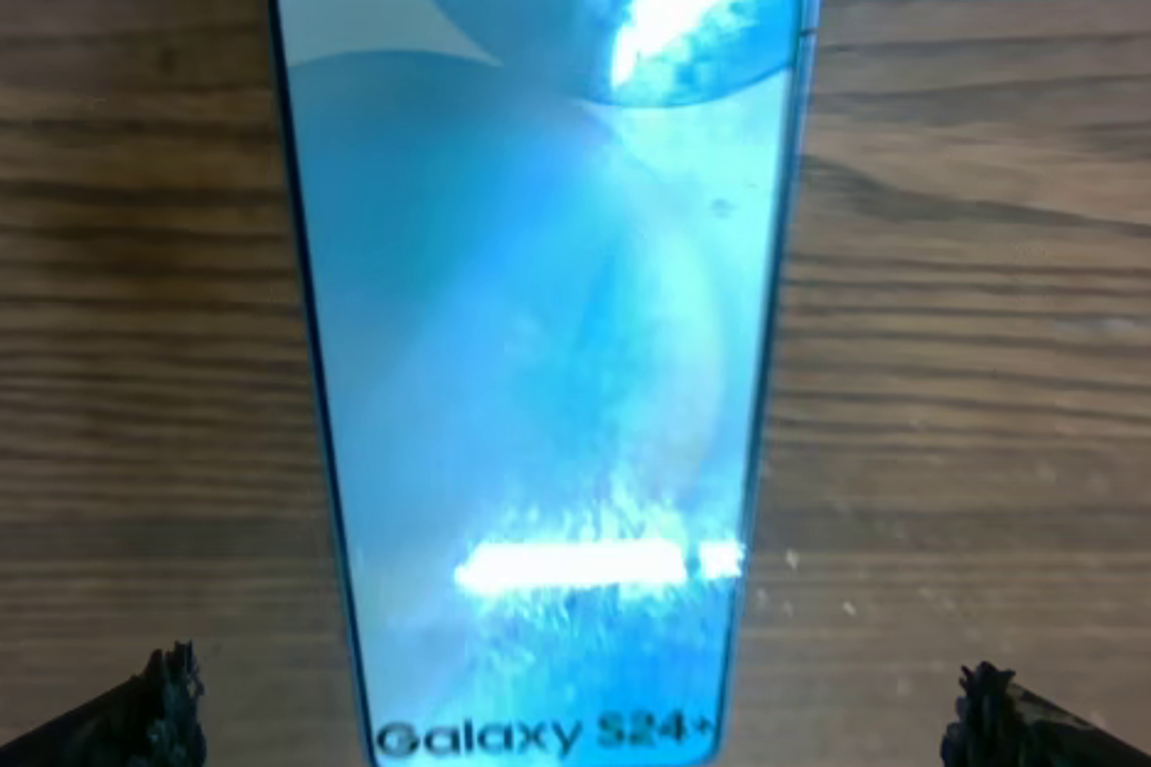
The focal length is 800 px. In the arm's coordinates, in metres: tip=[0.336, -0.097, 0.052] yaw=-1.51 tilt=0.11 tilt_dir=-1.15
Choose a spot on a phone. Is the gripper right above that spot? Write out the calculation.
Phone: pixel (542, 133)
Where the gripper would land: (551, 510)
Gap right in the image ≈ -0.001 m
Gap up in the image ≈ 0.062 m
Image right, in the arm's axes = (cos(yaw), sin(yaw)) = (cos(-1.51), sin(-1.51)) = (0.061, -0.998)
Image up, in the arm's axes = (-sin(yaw), cos(yaw)) = (0.998, 0.061)
Move = gap right · image right + gap up · image up = -0.001 · (0.061, -0.998) + 0.062 · (0.998, 0.061) = (0.062, 0.005) m
Goal = tip + move = (0.336, -0.097) + (0.062, 0.005) = (0.398, -0.092) m
Length of the move = √(0.062² + 0.005²) = 0.062 m
Lined up (within 0.02 m)? 0.062 ≥ 0.02, so no
